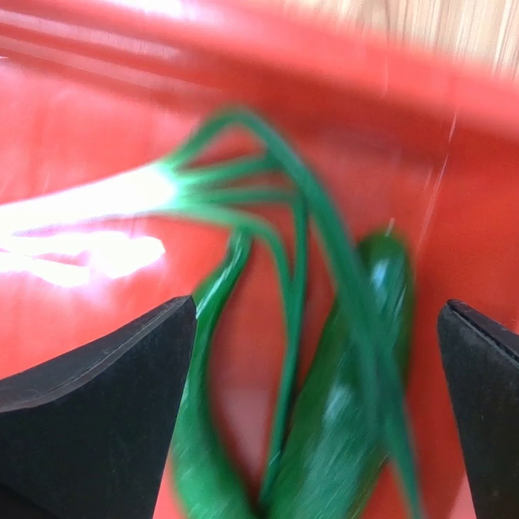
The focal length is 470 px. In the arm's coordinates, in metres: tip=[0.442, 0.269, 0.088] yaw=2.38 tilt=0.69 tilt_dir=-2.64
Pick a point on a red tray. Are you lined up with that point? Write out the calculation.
Red tray: pixel (455, 159)
Where the gripper would land if lowered vertically: (281, 266)
Offset right in the image ≈ 0.073 m
Offset up in the image ≈ 0.046 m
Image right, in the arm's axes = (cos(yaw), sin(yaw)) = (cos(2.38), sin(2.38)) = (-0.724, 0.690)
Image up, in the arm's axes = (-sin(yaw), cos(yaw)) = (-0.690, -0.724)
Move = offset right · image right + offset up · image up = 0.073 · (-0.724, 0.690) + 0.046 · (-0.690, -0.724) = (-0.085, 0.017) m
New position = tip + move = (0.442, 0.269) + (-0.085, 0.017) = (0.357, 0.286) m
Length of the move = √((-0.085)² + 0.017²) = 0.087 m
Lined up (within 0.02 m)? 0.087 ≥ 0.02, so no
